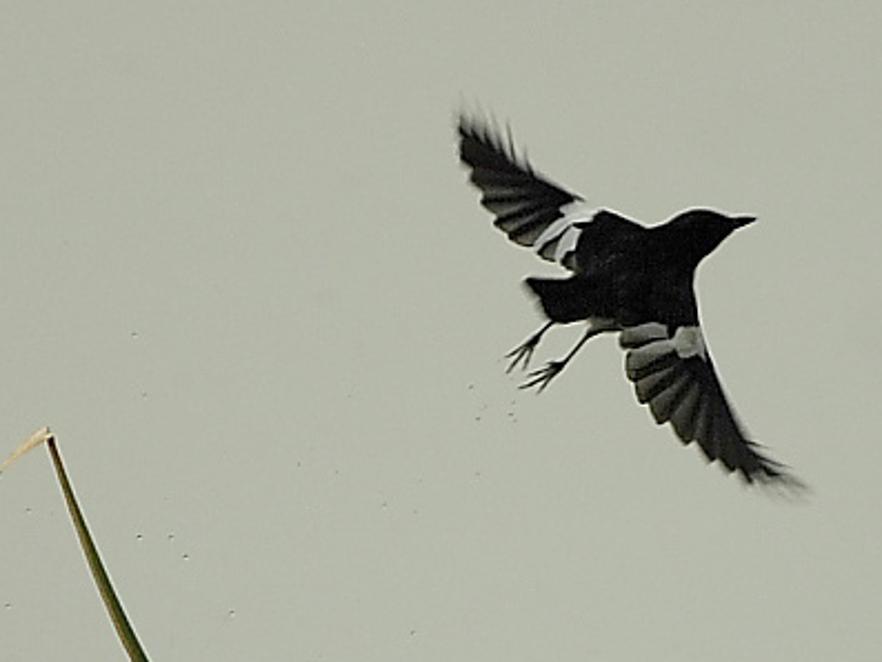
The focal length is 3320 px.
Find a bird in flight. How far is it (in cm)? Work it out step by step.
Position in the image: (618, 296)
Edge pixels: (467, 114), (787, 487)
Apparent size = √((787 - 467)² + (487 - 114)²) = 491 px
True size ≈ 23.7 cm
Depth = focal length × true size / apparent size = 3320 × 23.7 / 491 = 160.3 cm
